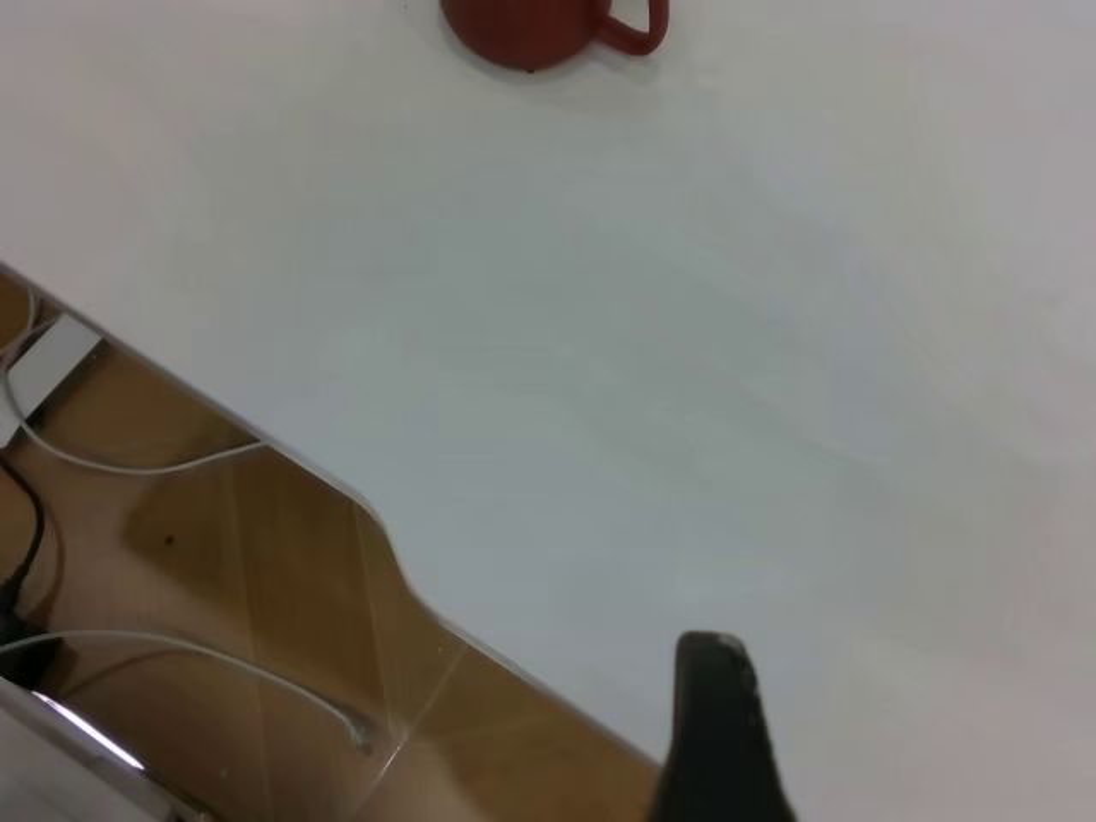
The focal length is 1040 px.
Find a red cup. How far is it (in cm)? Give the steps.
Location: (531, 35)
Edge pixels: (458, 35), (663, 35)
Apparent size = 663 - 458 = 205 px
Physical size ~ 10.7 cm
Depth = focal length * physical size / apparent size = 1040 * 10.7 / 205 = 54.3 cm
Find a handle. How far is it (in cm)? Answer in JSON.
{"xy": [613, 33], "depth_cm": 55.3}
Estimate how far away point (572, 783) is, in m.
1.23
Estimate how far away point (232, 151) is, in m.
0.54
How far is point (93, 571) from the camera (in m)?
1.30
